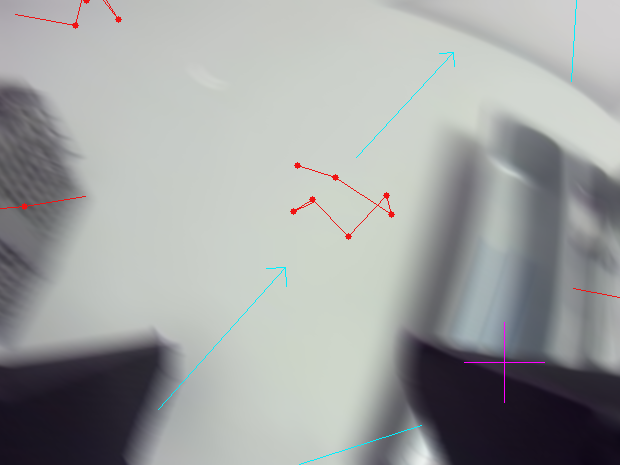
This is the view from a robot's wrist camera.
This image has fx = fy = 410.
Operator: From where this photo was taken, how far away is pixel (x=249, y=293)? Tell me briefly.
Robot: 0.278 meters from the camera.
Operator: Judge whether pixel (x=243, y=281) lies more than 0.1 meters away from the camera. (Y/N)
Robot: Y
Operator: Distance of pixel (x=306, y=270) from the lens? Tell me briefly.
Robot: 0.292 meters from the camera.
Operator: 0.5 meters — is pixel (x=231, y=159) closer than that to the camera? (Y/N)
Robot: Y
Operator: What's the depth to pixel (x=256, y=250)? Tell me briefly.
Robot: 0.295 meters, roughly.
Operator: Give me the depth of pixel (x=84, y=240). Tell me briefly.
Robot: 0.283 meters from the camera.
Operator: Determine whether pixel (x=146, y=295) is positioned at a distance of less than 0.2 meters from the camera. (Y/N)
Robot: N
